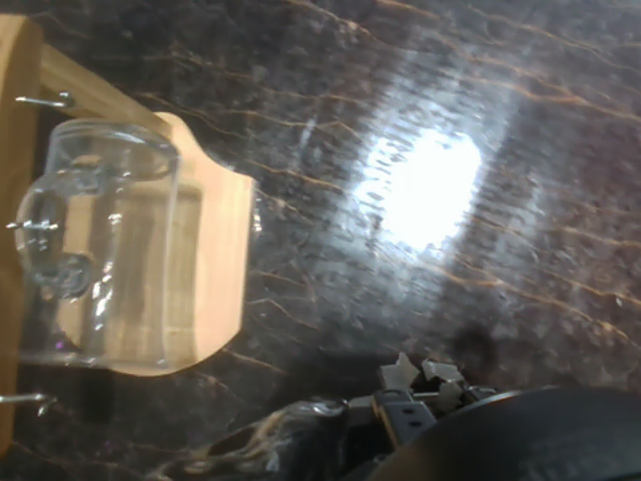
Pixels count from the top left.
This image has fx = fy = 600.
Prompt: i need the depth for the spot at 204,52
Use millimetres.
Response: 478 millimetres.

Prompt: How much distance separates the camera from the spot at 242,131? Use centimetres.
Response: 47.3 centimetres.

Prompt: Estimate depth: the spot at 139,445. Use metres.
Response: 0.469 metres.

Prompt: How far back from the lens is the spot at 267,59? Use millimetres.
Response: 473 millimetres.

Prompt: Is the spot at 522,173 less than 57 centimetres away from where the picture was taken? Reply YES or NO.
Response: YES.

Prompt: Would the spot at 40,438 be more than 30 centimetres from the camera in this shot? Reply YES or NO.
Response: YES.

